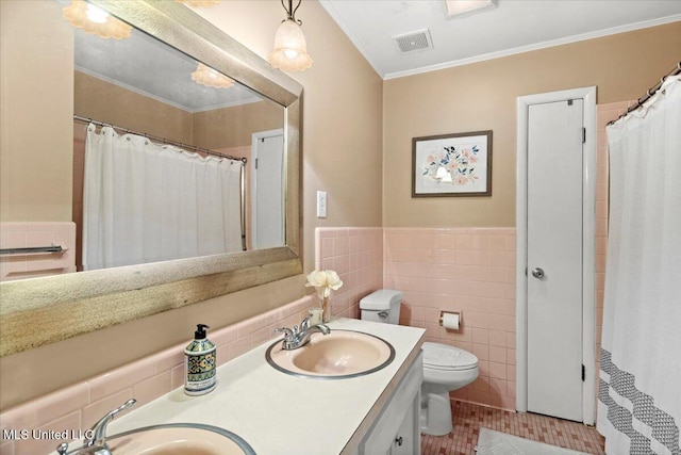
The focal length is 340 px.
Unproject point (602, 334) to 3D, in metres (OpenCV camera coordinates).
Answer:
(1.47, 0.59, 1.90)

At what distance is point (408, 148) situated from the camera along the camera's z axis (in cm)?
256

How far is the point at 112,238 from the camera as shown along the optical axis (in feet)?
2.59

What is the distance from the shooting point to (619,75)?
80.2 inches

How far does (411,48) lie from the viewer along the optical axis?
7.25 feet

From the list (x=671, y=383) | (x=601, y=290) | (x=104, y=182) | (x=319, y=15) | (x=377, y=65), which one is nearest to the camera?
(x=104, y=182)

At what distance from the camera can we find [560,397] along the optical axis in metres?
2.14

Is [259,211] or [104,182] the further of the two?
[259,211]

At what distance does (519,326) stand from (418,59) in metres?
1.93

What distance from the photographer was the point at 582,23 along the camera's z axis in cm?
198

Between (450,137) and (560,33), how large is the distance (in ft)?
2.81

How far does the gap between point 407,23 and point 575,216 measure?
154 centimetres

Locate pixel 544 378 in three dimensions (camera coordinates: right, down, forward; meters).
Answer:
(1.30, 0.97, 2.17)

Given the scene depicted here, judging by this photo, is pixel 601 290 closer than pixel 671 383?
No

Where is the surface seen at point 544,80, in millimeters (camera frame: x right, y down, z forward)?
(1322, -953, 2203)

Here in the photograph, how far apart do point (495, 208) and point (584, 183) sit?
0.52m

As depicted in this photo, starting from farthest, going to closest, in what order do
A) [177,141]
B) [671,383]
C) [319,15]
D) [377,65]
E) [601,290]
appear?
[377,65] → [601,290] → [319,15] → [671,383] → [177,141]

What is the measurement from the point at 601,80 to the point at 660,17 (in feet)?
1.29

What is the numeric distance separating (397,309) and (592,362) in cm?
120

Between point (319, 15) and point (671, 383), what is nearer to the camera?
point (671, 383)

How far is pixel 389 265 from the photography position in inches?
102

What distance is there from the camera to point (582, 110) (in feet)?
6.89

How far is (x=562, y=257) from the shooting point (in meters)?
2.13
